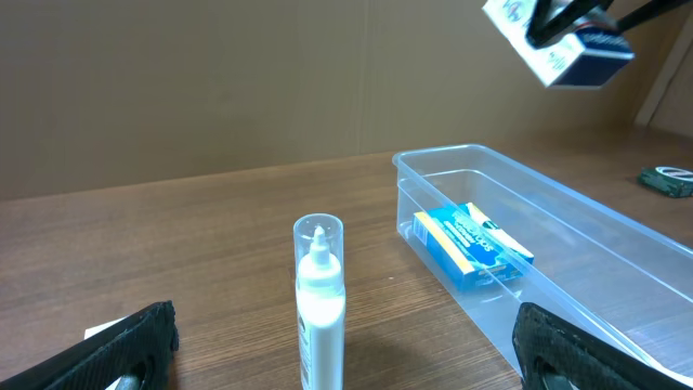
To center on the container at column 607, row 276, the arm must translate right.
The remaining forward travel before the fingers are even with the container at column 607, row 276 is 0.18 metres.
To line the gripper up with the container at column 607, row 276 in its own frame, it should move 0.24 metres right and 0.13 metres down.
